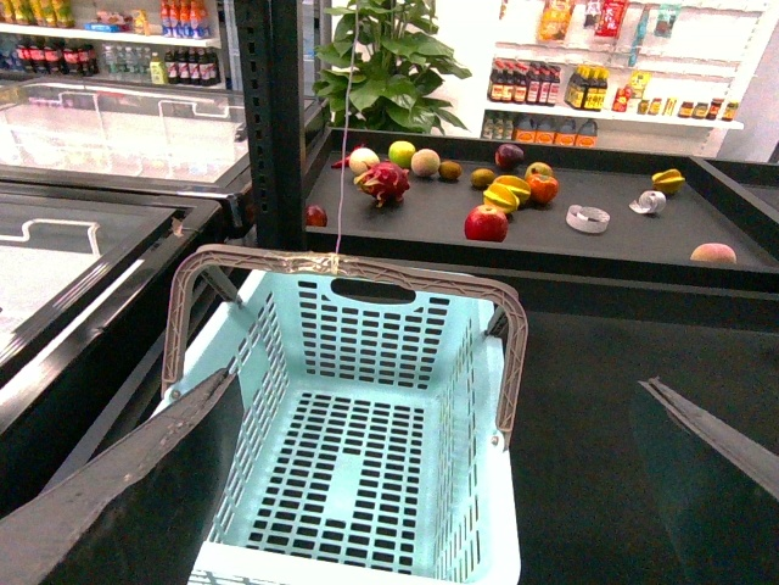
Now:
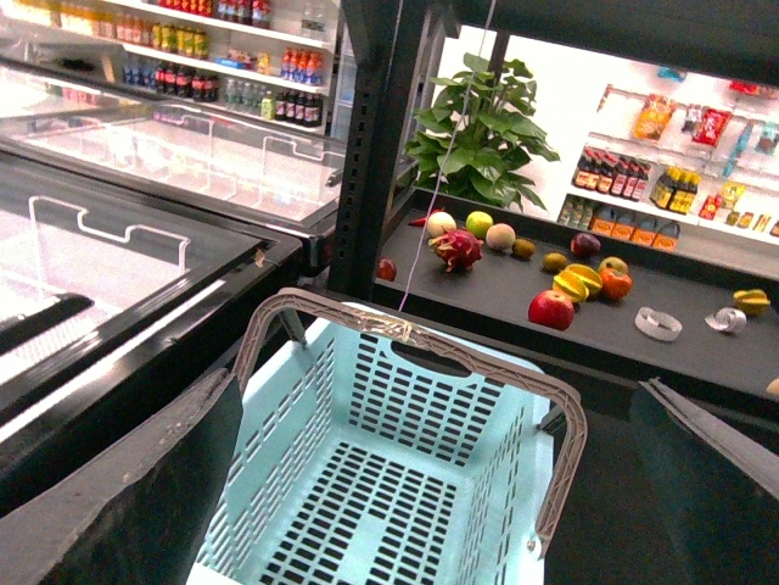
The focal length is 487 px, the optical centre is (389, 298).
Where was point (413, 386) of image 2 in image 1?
[362, 323]
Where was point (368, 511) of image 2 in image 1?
[342, 451]
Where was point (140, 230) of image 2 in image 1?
[39, 225]
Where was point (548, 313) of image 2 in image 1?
[483, 228]
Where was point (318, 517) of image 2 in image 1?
[294, 468]
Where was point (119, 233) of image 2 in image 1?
[16, 232]
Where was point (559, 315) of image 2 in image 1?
[494, 227]
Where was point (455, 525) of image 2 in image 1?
[429, 444]
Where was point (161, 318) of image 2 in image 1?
[83, 310]
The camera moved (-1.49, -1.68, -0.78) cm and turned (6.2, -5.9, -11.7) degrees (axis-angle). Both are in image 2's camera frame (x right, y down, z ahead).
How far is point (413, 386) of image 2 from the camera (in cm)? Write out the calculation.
Match in image 1: (362, 323)
Lens distortion: small
With the camera's turn undone = (362, 323) rotated by (-6.2, 5.9, 11.7) degrees = (402, 375)
Parallax in x = 402 - 413 = -11 px
Pixels from centre = 402 - 389 = 13 px
Depth = (focal length · move right - pixels from centre · move ahead) / parallax = (487 · (-1.49) - 13 · (-0.78)) / (-11) = (-725.63 - (-10.14)) / (-11) = -715.49 / (-11) = 65.0 cm
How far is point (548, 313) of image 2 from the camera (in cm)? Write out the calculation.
Match in image 1: (483, 228)
Lens distortion: small
With the camera's turn undone = (483, 228) rotated by (-6.2, 5.9, 11.7) degrees = (542, 306)
Parallax in y = 306 - 313 = -7 px, too small to triangulate
Depth by eye ≈ 106.7 cm
